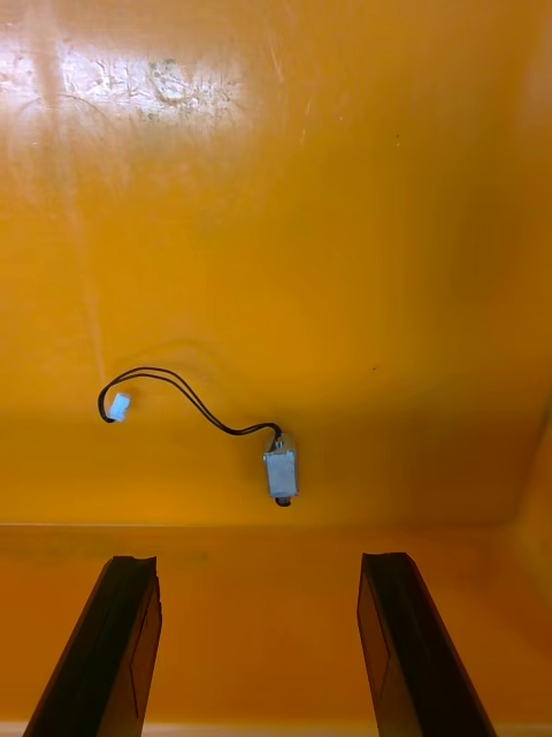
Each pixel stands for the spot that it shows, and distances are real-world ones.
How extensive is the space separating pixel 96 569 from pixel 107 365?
0.079m

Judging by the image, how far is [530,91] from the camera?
0.370 ft

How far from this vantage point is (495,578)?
161 millimetres

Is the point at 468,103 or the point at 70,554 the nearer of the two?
the point at 468,103

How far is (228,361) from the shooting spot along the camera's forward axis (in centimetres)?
14.6

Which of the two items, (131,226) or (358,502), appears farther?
(358,502)

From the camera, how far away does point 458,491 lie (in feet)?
0.559

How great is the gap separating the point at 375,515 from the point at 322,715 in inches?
2.72

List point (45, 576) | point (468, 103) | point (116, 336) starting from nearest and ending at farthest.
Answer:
point (468, 103) < point (116, 336) < point (45, 576)

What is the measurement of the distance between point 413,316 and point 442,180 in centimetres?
3.9

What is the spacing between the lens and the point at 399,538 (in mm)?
177

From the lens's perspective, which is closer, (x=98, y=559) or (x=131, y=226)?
(x=131, y=226)

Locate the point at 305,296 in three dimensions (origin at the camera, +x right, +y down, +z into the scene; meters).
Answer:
(0.012, -0.018, 0.137)

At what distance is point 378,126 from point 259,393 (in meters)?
0.086

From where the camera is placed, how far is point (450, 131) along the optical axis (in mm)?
117

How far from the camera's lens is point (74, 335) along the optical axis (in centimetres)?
14.3

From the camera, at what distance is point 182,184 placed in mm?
123

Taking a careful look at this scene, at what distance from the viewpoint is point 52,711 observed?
6.7 cm

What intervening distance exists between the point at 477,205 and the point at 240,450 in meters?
0.108

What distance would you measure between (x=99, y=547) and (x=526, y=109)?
0.199m

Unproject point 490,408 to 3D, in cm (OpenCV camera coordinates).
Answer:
(7.7, 1.7, 15.4)

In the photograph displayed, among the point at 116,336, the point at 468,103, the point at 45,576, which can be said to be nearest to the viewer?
the point at 468,103

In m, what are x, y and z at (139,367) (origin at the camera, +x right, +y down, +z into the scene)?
(-0.041, 0.003, 0.147)
